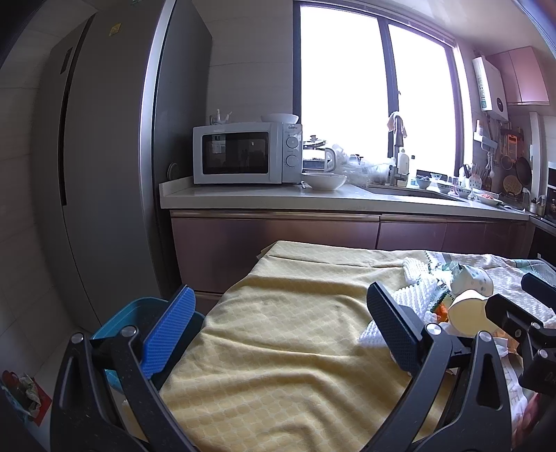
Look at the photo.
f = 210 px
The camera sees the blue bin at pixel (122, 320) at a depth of 0.288 m.
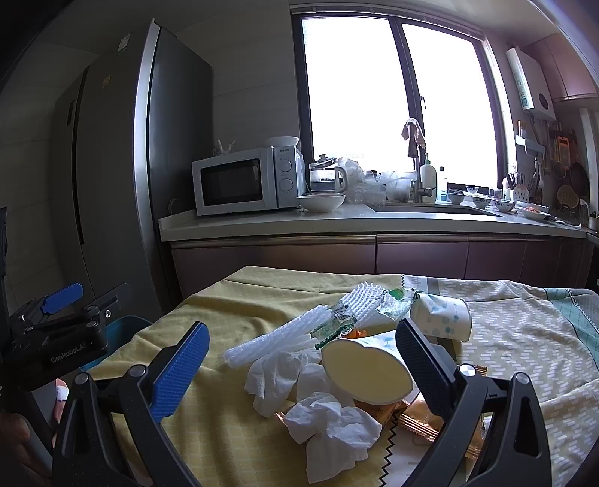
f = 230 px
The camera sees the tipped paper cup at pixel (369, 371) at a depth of 0.160 m.
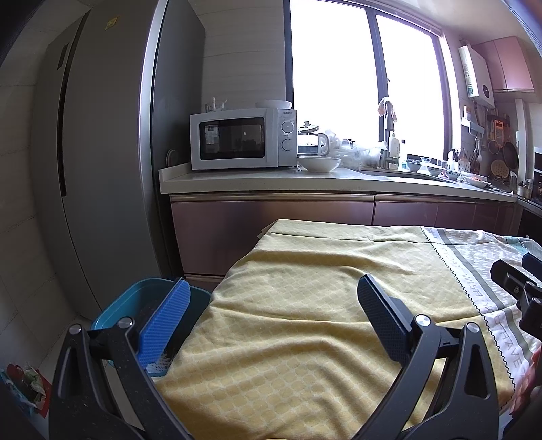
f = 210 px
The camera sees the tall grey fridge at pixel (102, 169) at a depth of 0.524 m.
